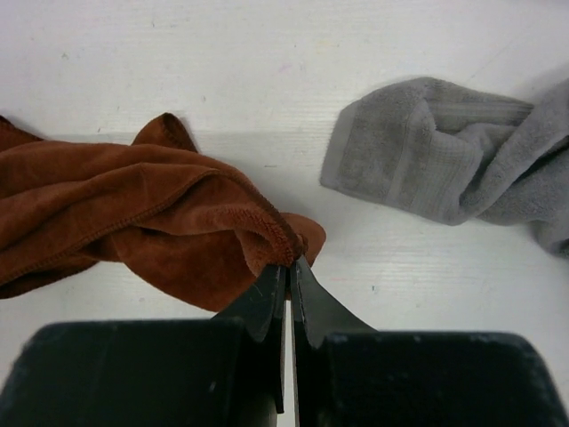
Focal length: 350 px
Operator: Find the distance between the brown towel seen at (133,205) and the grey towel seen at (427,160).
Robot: 0.229 m
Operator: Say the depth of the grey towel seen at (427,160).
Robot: 0.266 m
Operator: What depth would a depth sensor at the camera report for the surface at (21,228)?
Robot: 0.281 m
